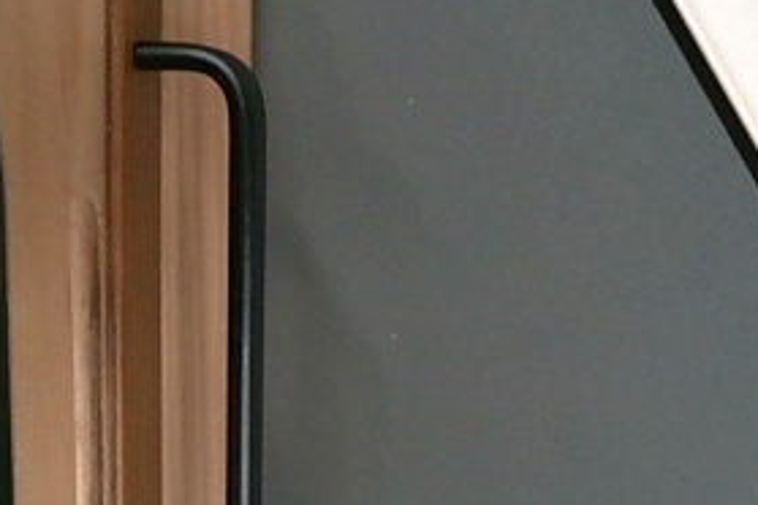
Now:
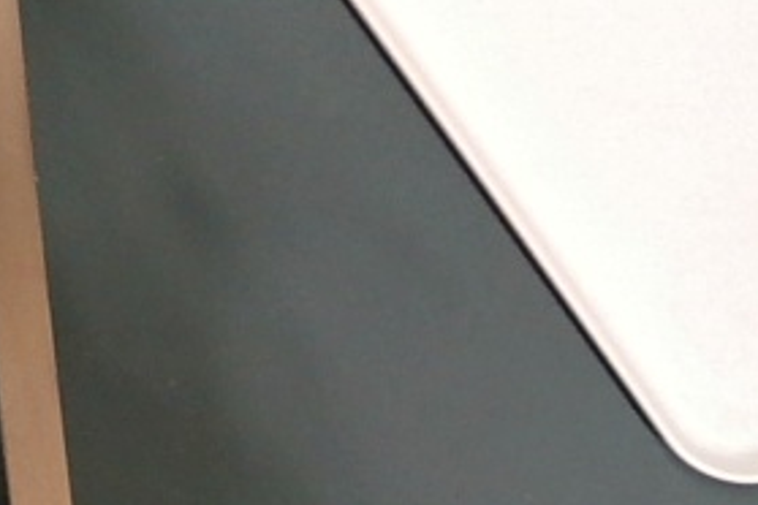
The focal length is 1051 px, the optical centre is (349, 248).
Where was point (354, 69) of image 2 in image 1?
[630, 25]
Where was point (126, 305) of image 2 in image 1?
[353, 251]
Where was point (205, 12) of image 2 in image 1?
out of view
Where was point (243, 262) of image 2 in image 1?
[485, 217]
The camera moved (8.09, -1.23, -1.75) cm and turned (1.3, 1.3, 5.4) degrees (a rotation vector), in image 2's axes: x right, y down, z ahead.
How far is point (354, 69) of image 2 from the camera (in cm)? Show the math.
Match in image 1: (630, 25)
Lens distortion: small
With the camera's turn undone = (630, 25) rotated by (-1.3, -1.3, -5.4) degrees = (583, 27)
Shift in x = 583 - 354 = 229 px
Pixels from centre = 583 - 349 = 234 px
Depth = (focal length * move right - pixels from centre * move ahead) / shift = (1051 * 8.09 - 234 * (-1.75)) / 229 = (8502.59 - (-409.5)) / 229 = 8912.09 / 229 = 38.9 cm
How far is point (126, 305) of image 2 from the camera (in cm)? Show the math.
Match in image 1: (353, 251)
Lens distortion: small
With the camera's turn undone = (353, 251) rotated by (-1.3, -1.3, -5.4) degrees = (331, 276)
Shift in x = 331 - 126 = 205 px
Pixels from centre = 331 - 349 = -18 px
Depth = (focal length * move right - pixels from centre * move ahead) / shift = (1051 * 8.09 - (-18) * (-1.75)) / 205 = (8502.59 - 31.5) / 205 = 8471.09 / 205 = 41.3 cm
